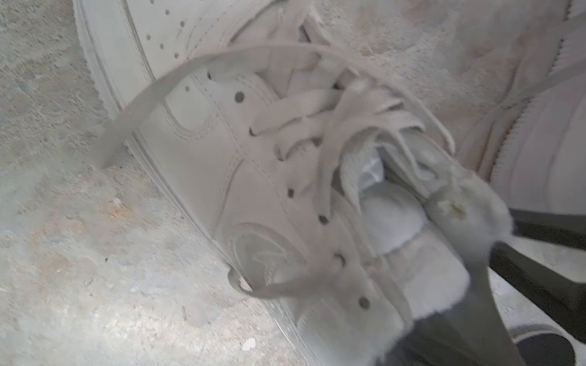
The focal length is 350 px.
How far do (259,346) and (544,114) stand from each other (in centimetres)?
24.3

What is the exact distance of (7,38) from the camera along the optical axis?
14.3cm

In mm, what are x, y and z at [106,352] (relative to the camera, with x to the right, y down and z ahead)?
(-99, 84, 173)

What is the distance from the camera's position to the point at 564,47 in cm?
29.1

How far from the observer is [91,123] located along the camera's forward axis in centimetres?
16.1

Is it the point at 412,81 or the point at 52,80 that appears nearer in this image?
the point at 52,80

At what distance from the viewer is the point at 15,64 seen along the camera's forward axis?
0.145m

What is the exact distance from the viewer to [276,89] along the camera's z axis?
0.415ft

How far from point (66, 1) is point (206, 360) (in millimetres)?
191

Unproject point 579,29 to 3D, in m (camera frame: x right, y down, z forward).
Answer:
(0.202, -0.104, 0.294)

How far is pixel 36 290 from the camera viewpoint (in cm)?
15.6

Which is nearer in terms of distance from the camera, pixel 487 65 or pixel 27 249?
pixel 27 249

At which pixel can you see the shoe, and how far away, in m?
[197,68], 0.130 m

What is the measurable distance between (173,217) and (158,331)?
0.195 feet

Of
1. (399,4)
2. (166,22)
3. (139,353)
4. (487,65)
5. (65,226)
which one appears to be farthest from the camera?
(487,65)

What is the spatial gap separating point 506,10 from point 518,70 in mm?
39

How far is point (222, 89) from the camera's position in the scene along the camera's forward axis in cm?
12.7

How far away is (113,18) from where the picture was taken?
0.132 metres
